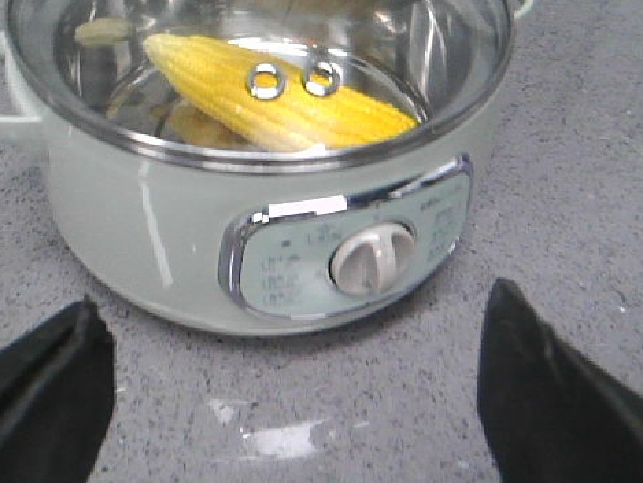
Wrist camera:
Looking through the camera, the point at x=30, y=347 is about 4 in away.
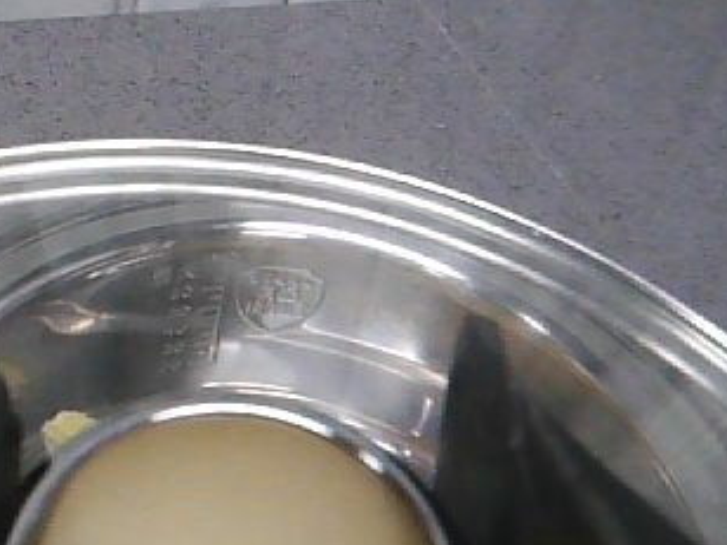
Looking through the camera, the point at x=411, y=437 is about 10 in away.
